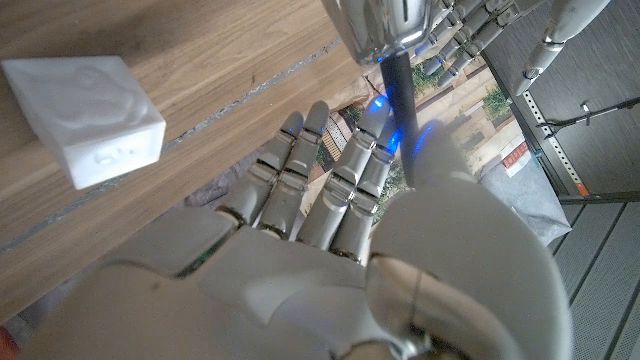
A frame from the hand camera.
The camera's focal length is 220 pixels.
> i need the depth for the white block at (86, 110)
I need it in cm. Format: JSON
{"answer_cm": 13.0}
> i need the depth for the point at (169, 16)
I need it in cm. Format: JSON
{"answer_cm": 15.3}
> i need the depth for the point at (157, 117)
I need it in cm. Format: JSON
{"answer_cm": 15.2}
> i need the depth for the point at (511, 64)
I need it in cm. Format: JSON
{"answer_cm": 147.7}
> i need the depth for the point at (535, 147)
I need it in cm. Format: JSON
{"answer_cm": 162.3}
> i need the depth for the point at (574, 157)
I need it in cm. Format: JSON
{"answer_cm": 151.0}
